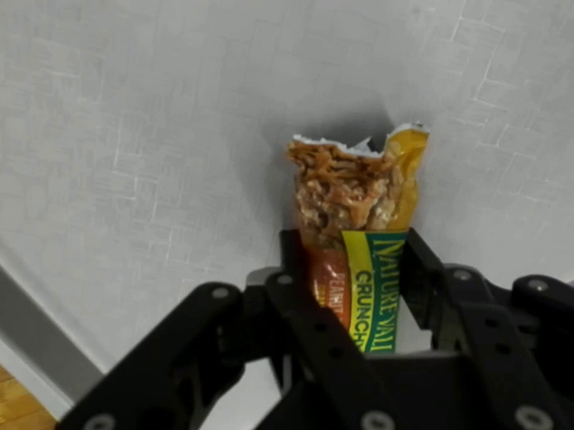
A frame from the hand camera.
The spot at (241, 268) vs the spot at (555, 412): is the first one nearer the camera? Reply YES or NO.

NO

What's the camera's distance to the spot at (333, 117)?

The range from the camera to the spot at (333, 117) is 6.3in.

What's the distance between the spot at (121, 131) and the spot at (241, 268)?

The spot at (121, 131) and the spot at (241, 268) are 2.8in apart.

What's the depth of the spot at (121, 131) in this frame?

The distance between the lens and the spot at (121, 131) is 6.2in.

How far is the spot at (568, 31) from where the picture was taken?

The estimated depth of the spot at (568, 31) from the camera is 6.1in.

